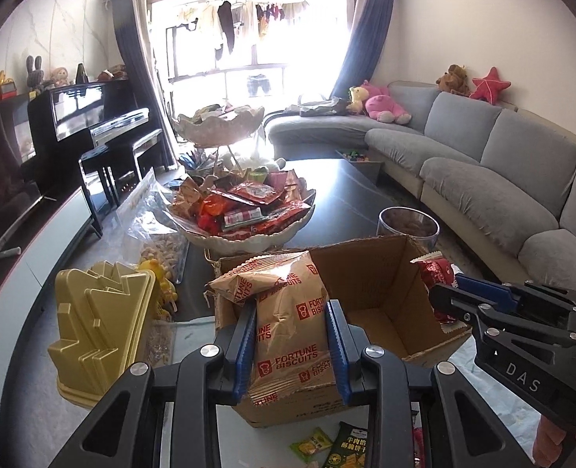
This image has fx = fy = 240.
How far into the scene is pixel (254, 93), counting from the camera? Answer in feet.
approx. 11.5 feet
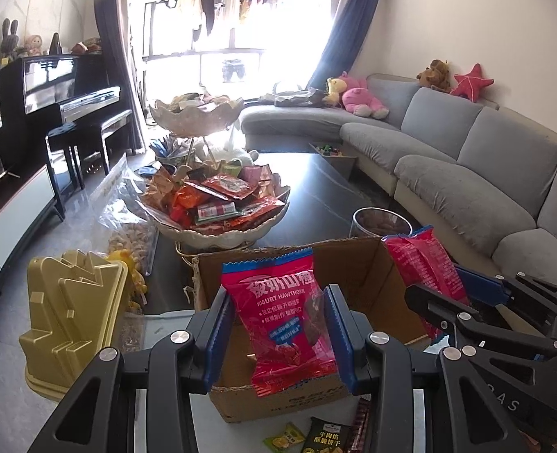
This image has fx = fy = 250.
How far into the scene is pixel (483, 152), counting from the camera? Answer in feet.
approx. 3.7 feet
